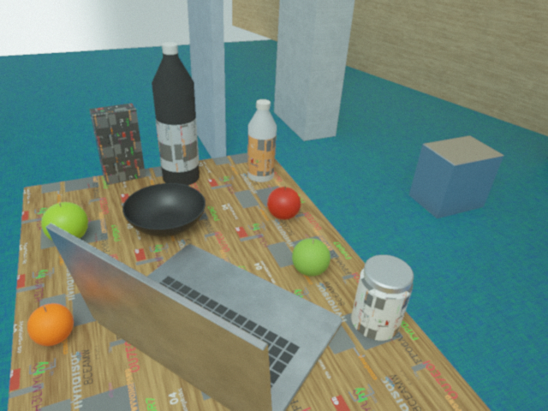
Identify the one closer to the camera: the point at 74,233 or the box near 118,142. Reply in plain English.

Comparing the point at 74,233 and the box near 118,142, the smaller distance from the camera belongs to the point at 74,233.

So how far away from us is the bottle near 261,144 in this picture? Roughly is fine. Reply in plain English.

Measured from the camera, the bottle near 261,144 is 0.99 meters away.

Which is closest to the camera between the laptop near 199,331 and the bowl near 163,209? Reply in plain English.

In the depth comparison of the laptop near 199,331 and the bowl near 163,209, the closer one is the laptop.

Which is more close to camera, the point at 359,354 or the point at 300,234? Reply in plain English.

Of the point at 300,234 and the point at 359,354, the one nearer the lens is the point at 359,354.

